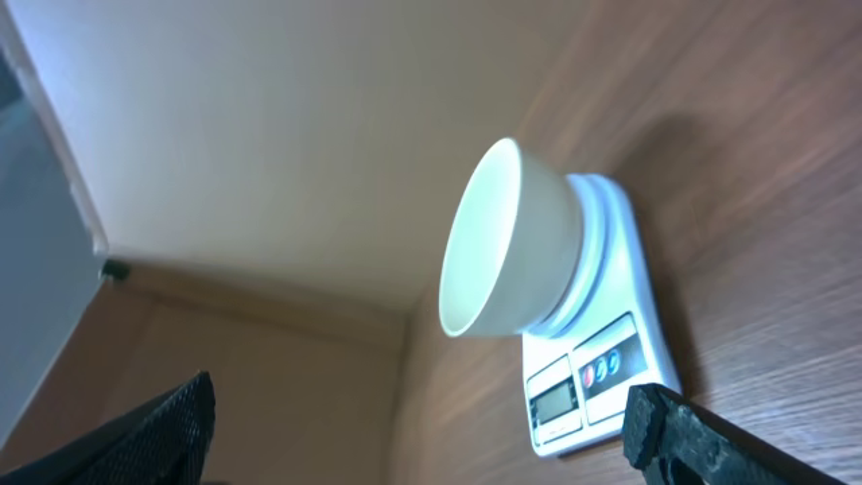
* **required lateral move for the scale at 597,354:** right
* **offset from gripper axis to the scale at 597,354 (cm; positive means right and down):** [11.5, 12.2]
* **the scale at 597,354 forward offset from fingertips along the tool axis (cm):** 16.6
